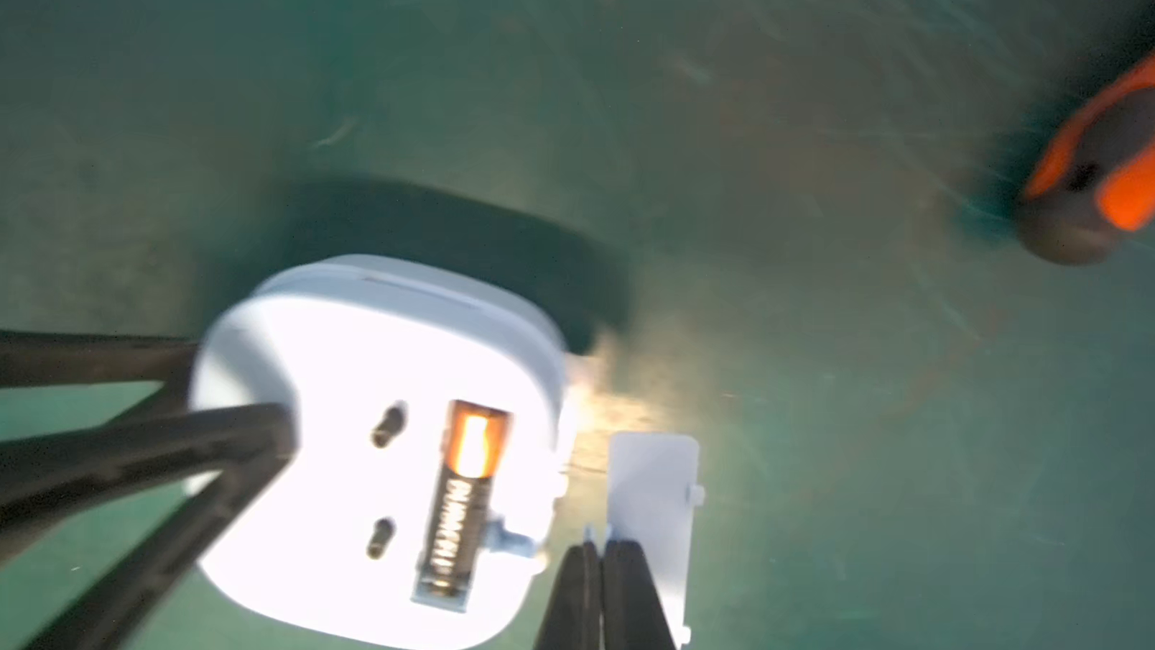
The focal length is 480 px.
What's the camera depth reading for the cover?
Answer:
3.7 inches
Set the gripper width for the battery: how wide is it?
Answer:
0.5 inches
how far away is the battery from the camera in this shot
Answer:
4.6 inches
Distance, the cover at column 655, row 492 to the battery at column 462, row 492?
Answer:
2.0 inches
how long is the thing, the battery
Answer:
2.0 inches
